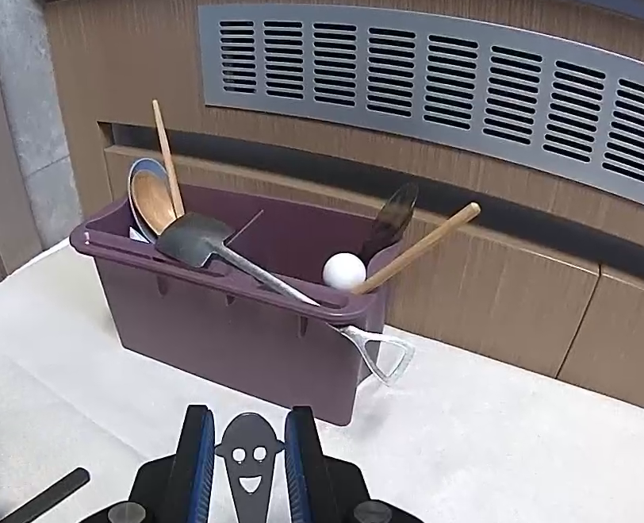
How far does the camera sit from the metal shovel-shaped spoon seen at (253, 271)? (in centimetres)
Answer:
24.1 centimetres.
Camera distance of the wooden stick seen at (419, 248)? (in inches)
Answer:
8.2 inches.
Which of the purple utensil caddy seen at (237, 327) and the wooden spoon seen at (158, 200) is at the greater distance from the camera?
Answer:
The wooden spoon.
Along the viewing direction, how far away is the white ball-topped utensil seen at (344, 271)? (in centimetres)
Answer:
23.6 centimetres.
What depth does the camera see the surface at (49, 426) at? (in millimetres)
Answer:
270 millimetres.
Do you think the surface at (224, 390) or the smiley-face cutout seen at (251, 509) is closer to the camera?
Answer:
The smiley-face cutout seen at (251, 509).
